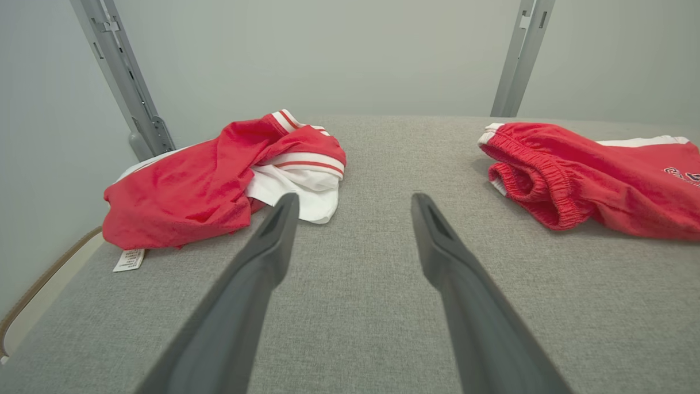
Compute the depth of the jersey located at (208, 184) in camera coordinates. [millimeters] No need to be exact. Roughly 277 millimeters
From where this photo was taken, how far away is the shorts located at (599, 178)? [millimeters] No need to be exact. Roughly 235 millimeters
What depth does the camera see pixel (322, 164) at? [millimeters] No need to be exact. Roughly 281 millimeters
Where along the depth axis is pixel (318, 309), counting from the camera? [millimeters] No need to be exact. Roughly 208 millimeters
